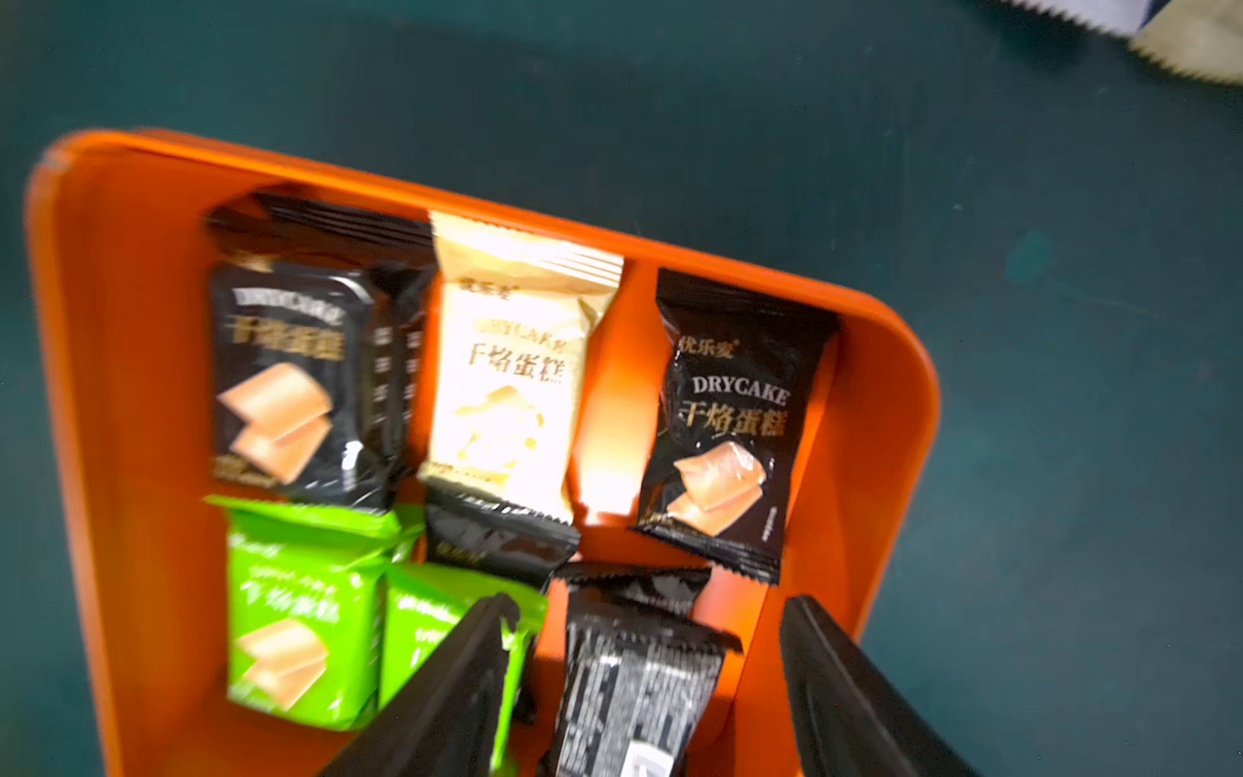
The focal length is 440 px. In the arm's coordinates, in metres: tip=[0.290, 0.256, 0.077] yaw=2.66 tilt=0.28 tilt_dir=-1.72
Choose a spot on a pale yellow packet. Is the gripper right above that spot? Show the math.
Pale yellow packet: at (528, 287)
Spot straight below the gripper: (642, 519)
Gap right in the picture ≈ -0.035 m
Gap up in the picture ≈ 0.069 m
Picture right, in the arm's axes = (cos(yaw), sin(yaw)) = (cos(2.66), sin(2.66)) = (-0.886, 0.463)
Picture up, in the arm's axes = (-sin(yaw), cos(yaw)) = (-0.463, -0.886)
Move = gap right · picture right + gap up · picture up = -0.035 · (-0.886, 0.463) + 0.069 · (-0.463, -0.886) = (-0.001, -0.077) m
Target = tip + move = (0.290, 0.256) + (-0.001, -0.077) = (0.289, 0.179) m
Length of the move = √((-0.001)² + (-0.077)²) = 0.077 m
Lined up (within 0.02 m)? 0.077 ≥ 0.02, so no
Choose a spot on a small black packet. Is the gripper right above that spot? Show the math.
Small black packet: at (658, 586)
Spot straight below the gripper: (642, 519)
Gap right in the picture ≈ 0.005 m
Gap up in the picture ≈ -0.022 m
Picture right, in the arm's axes = (cos(yaw), sin(yaw)) = (cos(2.66), sin(2.66)) = (-0.886, 0.463)
Picture up, in the arm's axes = (-sin(yaw), cos(yaw)) = (-0.463, -0.886)
Move = gap right · picture right + gap up · picture up = 0.005 · (-0.886, 0.463) + (-0.022) · (-0.463, -0.886) = (0.006, 0.022) m
Target = tip + move = (0.290, 0.256) + (0.006, 0.022) = (0.296, 0.278) m
Length of the move = √(0.006² + 0.022²) = 0.023 m
Lined up (within 0.02 m)? 0.023 ≥ 0.02, so no
